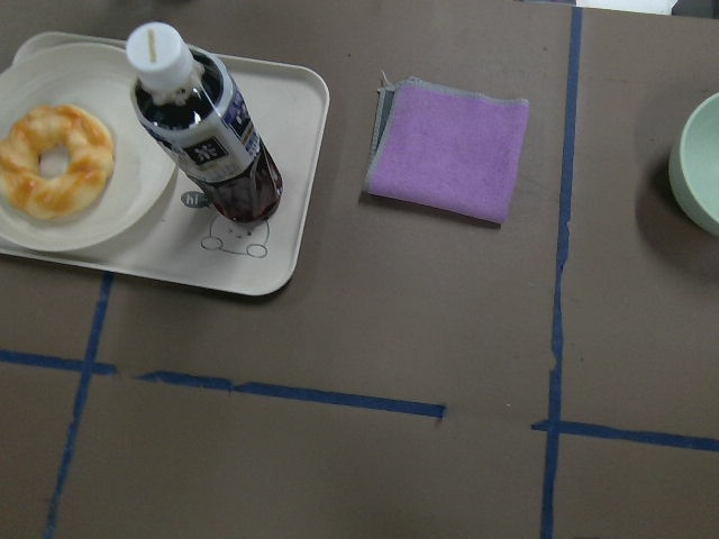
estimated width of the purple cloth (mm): 130
